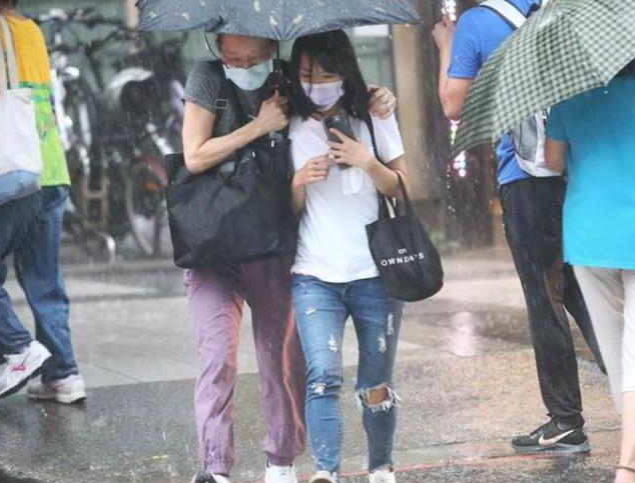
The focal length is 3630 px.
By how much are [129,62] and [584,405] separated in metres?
17.3

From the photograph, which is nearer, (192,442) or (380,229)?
(380,229)

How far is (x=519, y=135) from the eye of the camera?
46.0ft

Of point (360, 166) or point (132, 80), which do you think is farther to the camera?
point (132, 80)

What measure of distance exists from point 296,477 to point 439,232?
17297 millimetres

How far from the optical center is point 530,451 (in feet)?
48.8

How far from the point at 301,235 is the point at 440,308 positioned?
430 inches

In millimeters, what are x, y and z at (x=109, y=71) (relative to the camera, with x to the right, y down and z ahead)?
(-1926, -1578, 33611)

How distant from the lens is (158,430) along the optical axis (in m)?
16.6

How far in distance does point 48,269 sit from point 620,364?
5689mm

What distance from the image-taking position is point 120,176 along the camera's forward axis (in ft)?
107

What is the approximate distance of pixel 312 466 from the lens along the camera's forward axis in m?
15.1

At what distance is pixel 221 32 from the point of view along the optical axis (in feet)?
39.9

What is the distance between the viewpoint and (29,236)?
1784 cm

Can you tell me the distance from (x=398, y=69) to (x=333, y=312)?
20.1 metres

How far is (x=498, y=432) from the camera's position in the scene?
1579cm

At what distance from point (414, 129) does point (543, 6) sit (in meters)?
20.1

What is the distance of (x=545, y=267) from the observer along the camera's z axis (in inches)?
577

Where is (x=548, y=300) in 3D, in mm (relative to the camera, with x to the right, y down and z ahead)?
(936, 240, 14715)

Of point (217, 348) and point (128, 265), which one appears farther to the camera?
point (128, 265)

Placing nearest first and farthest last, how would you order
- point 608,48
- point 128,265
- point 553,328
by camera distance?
point 608,48
point 553,328
point 128,265

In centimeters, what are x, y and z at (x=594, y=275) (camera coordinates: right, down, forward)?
(96, 12, 1258)

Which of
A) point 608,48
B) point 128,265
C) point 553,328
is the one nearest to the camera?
point 608,48
